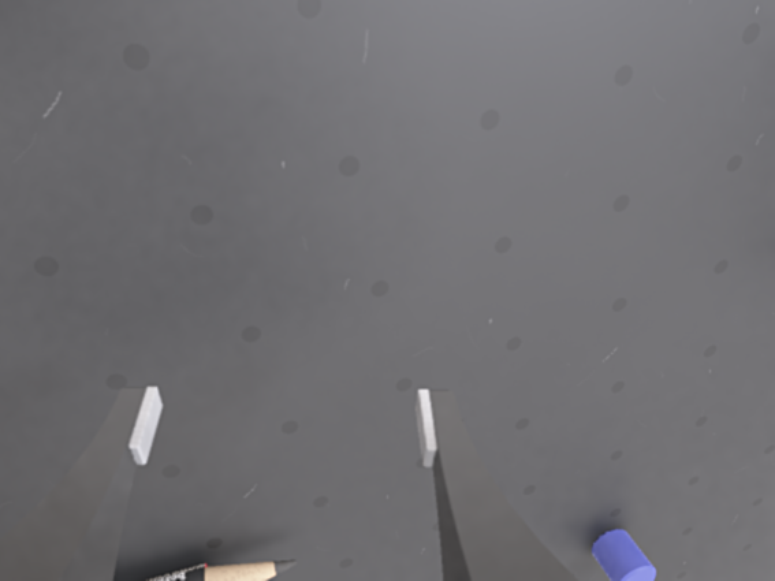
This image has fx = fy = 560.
(1) Would the gripper have to move left or right to meet the cylinder?
Solution: Right.
(2) How far is the surface at (x=480, y=215) displaced sideways from the gripper fingers, in cm?
Solution: Right: 5.8 centimeters.
(3) How far would the fingers have to move in a straight line to touch the surface at (x=574, y=156), in cm?
Solution: 11.7 centimeters.
(4) how far do the fingers have to go forward to get to the cylinder
In cm, please.
Solution: 3.3 centimeters.
